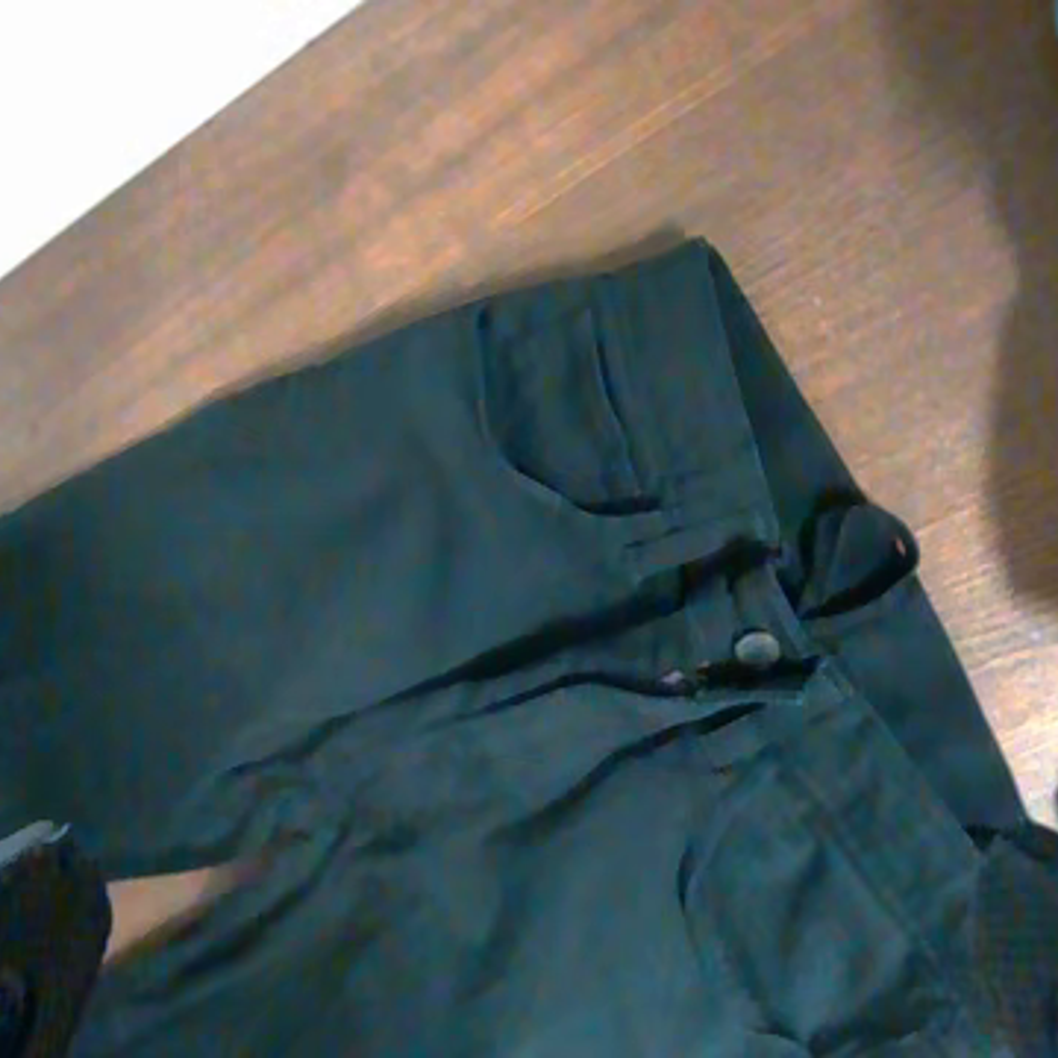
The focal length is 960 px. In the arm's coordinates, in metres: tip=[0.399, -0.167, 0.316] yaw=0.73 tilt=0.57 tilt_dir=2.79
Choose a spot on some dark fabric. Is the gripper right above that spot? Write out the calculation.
Dark fabric: pixel (462, 642)
Going straight down, the gripper lands at: (754, 665)
Offset right in the picture: about -0.128 m
Offset up in the picture: about 0.005 m
Picture right, in the arm's axes = (cos(yaw), sin(yaw)) = (cos(0.73), sin(0.73)) = (0.745, 0.667)
Picture up, in the arm's axes = (-sin(yaw), cos(yaw)) = (-0.667, 0.745)
Move = offset right * picture right + offset up * picture up = -0.128 * (0.745, 0.667) + 0.005 * (-0.667, 0.745) = (-0.099, -0.082) m
Target = tip + move = (0.399, -0.167) + (-0.099, -0.082) = (0.300, -0.249) m
Distance to move = sqrt((-0.099)^2 + (-0.082)^2) = 0.129 m
Lined up (within 0.02 m)? 0.129 >= 0.02, so no
